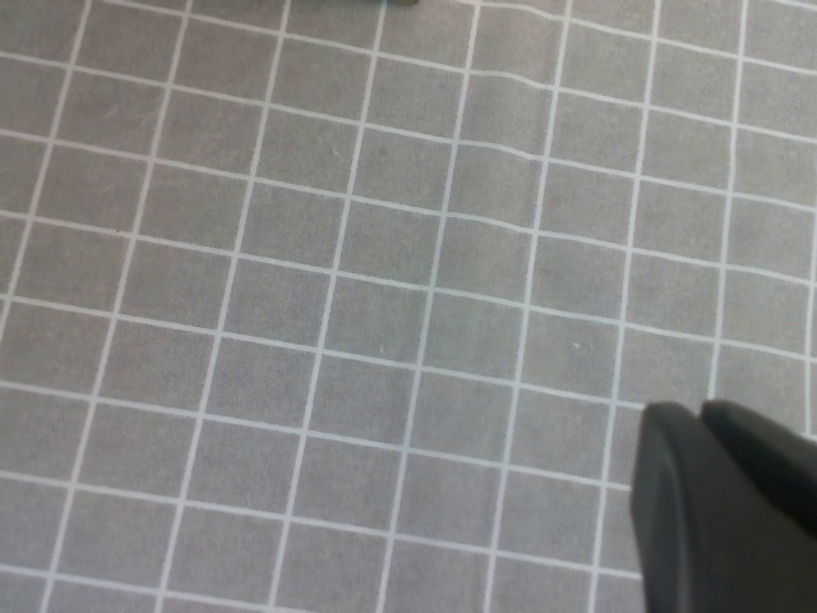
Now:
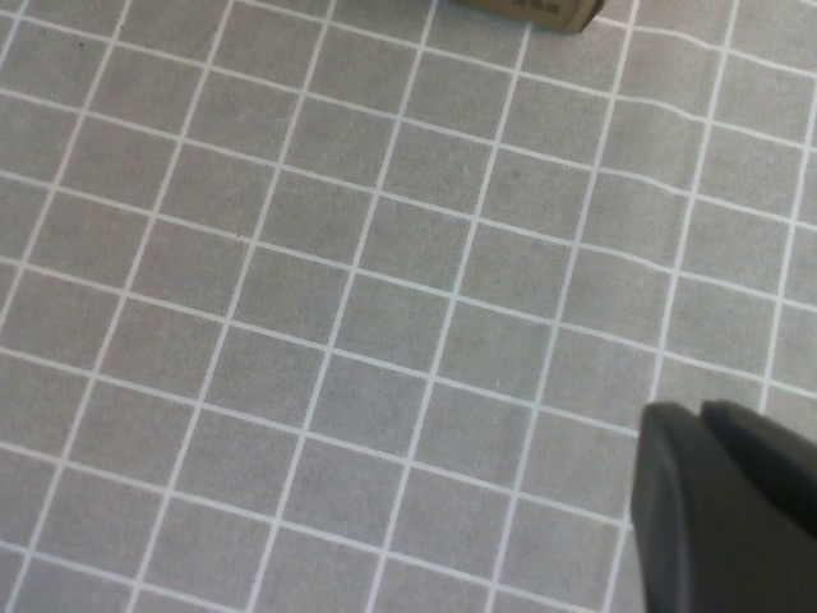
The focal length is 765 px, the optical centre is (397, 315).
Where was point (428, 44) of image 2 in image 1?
[288, 30]
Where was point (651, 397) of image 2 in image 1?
[521, 349]
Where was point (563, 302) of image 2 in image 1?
[436, 268]
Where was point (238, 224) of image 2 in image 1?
[116, 220]
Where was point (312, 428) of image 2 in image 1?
[208, 410]
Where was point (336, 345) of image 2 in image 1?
[225, 329]
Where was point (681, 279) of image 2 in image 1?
[540, 238]
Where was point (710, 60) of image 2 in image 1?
[553, 30]
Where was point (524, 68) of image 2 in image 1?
[382, 49]
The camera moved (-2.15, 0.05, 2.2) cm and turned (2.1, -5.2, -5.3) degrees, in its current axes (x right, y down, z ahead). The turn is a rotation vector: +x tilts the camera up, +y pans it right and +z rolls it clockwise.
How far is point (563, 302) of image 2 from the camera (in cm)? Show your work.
Same point in image 1: (436, 268)
Lens distortion: small
With the camera's turn undone = (436, 268) rotated by (-2.1, 5.2, 5.3) degrees = (509, 303)
Disparity in x = 509 - 563 = -54 px
Pixels from centre = 509 - 397 = 112 px
Depth = (focal length * move right - pixels from centre * move ahead) / disparity = (765 * (-2.15) - 112 * 2.2) / (-54) = (-1644.75 - 246.4) / (-54) = -1891.15 / (-54) = 35.0 cm
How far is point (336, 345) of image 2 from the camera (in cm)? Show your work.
Same point in image 1: (225, 329)
Lens distortion: small
With the camera's turn undone = (225, 329) rotated by (-2.1, 5.2, 5.3) degrees = (295, 344)
Disparity in x = 295 - 336 = -41 px
Pixels from centre = 295 - 397 = -102 px
Depth = (focal length * move right - pixels from centre * move ahead) / disparity = (765 * (-2.15) - (-102) * 2.2) / (-41) = (-1644.75 - (-224.4)) / (-41) = -1420.35 / (-41) = 34.6 cm
